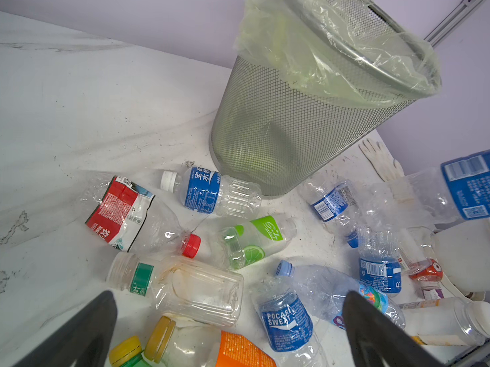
**Question:** If you had to nudge the yellow cap located at (129, 348) out of the gripper's reach, which direction, left or right, in the camera frame would you nudge it?
**Answer:** Left

**Question:** If the yellow cap located at (129, 348) were pushed directly away from the centre of the photo, which way would it move in the image, right or left?
**Answer:** Left

